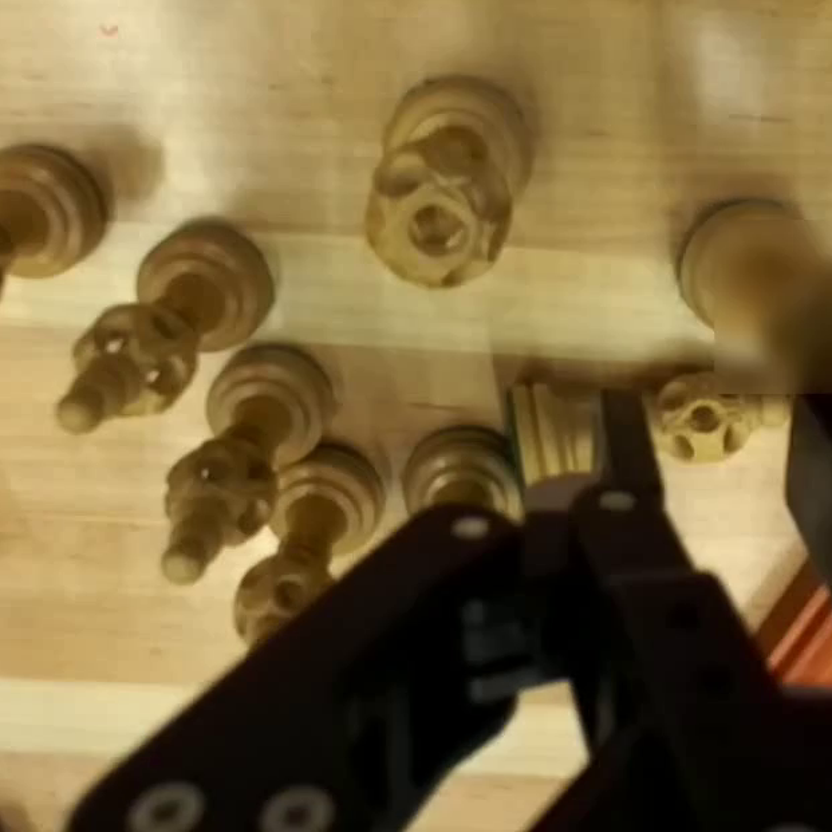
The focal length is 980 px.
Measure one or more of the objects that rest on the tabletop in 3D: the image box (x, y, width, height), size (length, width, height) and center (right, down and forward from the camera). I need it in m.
- wooden chess piece: [366, 76, 167, 212]; [0.027, 0.025, 0.056]; [0.007, -0.046, 0.179] m
- wooden chess piece: [56, 220, 219, 214]; [0.025, 0.021, 0.064]; [-0.046, -0.019, 0.196] m
- wooden chess piece: [161, 346, 175, 238]; [0.025, 0.021, 0.064]; [-0.034, 0.005, 0.207] m

